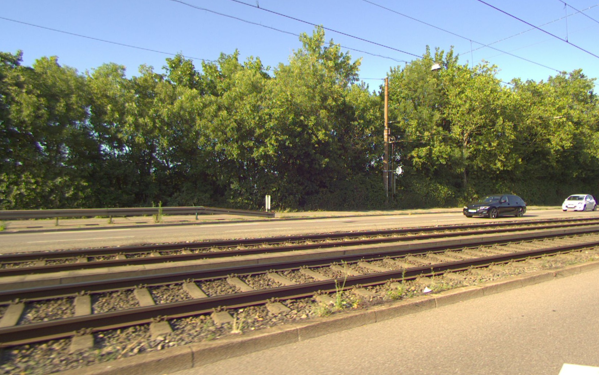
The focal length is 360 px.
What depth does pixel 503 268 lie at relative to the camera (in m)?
6.13

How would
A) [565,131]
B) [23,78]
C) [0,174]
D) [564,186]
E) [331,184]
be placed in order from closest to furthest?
[0,174], [23,78], [331,184], [565,131], [564,186]

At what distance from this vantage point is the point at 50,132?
18.7m

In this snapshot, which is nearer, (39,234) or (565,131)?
(39,234)

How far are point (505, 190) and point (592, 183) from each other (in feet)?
88.1

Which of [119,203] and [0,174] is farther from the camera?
[119,203]

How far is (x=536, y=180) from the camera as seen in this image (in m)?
47.0

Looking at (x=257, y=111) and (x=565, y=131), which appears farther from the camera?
(x=565, y=131)

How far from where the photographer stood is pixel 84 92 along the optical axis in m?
19.8

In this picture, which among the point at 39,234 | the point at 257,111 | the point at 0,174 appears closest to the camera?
the point at 39,234

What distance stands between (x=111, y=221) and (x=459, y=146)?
36.8 meters

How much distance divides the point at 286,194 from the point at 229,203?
4369 mm

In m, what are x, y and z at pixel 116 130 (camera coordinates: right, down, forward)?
(-10.49, -3.15, 20.88)

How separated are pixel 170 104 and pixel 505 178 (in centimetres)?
3931

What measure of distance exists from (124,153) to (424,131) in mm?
27080

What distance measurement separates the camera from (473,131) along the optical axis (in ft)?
144

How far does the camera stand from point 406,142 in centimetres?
3478

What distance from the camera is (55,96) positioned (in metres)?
20.5

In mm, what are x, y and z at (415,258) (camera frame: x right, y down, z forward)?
(2421, 1416, 7399)

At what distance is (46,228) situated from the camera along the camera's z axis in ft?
47.4

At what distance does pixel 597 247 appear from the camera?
27.4 feet

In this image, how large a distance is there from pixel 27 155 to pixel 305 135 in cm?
1600

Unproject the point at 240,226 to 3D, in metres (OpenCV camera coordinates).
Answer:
(-2.42, 1.55, 14.94)
